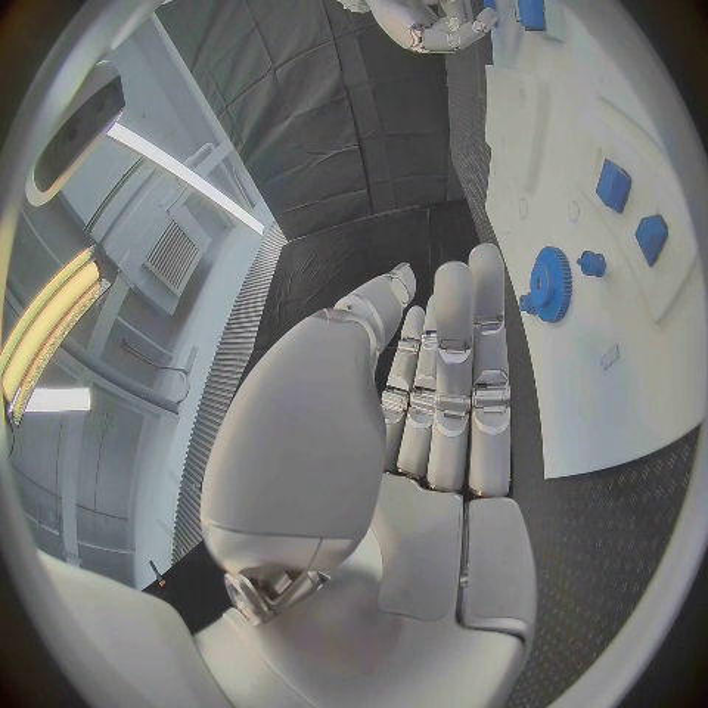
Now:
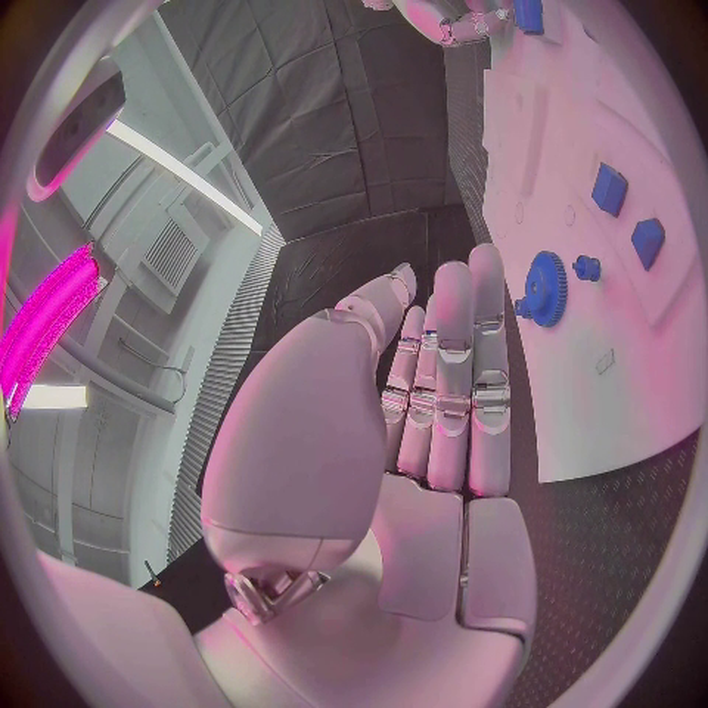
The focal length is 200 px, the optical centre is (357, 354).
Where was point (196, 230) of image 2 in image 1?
[198, 231]
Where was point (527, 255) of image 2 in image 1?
[531, 251]
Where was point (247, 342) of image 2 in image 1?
[250, 342]
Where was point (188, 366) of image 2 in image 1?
[191, 367]
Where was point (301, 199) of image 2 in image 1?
[303, 198]
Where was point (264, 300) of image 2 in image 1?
[267, 298]
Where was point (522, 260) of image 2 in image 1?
[527, 255]
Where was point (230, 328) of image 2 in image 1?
[233, 327]
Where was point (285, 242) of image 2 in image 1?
[287, 240]
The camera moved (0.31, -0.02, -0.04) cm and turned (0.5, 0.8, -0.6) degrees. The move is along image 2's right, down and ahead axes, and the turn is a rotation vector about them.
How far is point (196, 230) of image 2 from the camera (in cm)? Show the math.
Match in image 1: (198, 231)
Lens distortion: too large to triangulate
Depth ≈ 143.0 cm
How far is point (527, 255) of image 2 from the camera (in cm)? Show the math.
Match in image 1: (531, 251)
Lens distortion: too large to triangulate
Depth ≈ 18.3 cm
